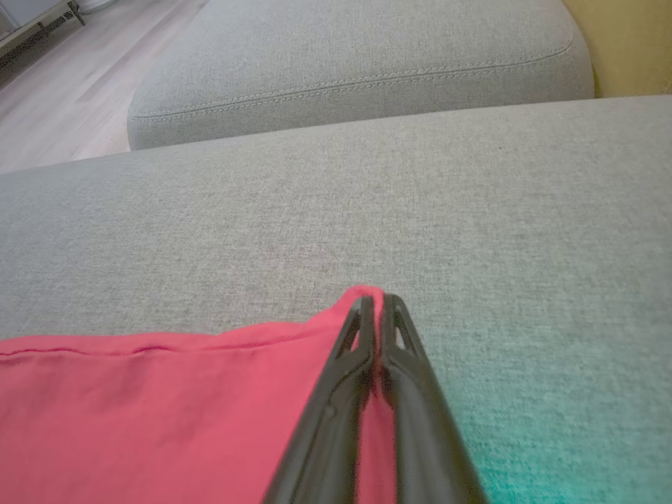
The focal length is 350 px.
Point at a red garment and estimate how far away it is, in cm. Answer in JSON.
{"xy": [138, 417], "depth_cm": 11.6}
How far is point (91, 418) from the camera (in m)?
0.120
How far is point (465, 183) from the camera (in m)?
0.170
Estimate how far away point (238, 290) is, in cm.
14.7
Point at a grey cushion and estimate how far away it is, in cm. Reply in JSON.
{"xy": [275, 65], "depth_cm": 36.2}
